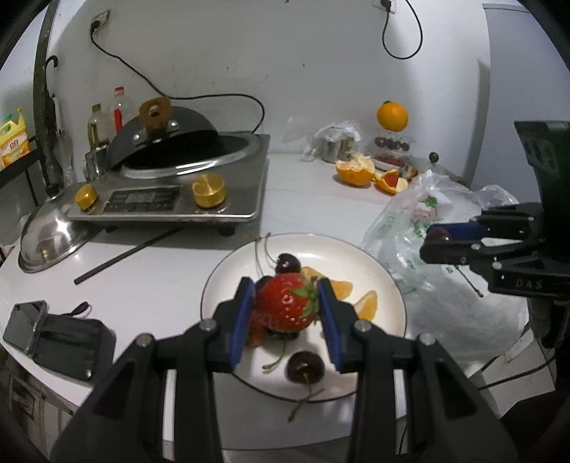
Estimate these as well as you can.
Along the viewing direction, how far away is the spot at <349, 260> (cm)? 23.9 centimeters
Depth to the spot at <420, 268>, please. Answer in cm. 25.8 centimeters
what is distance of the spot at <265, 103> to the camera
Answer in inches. 23.1 inches
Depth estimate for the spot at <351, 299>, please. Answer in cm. 21.1 centimeters
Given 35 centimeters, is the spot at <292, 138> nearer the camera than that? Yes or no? no
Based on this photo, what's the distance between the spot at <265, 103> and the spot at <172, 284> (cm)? 58.1 centimeters
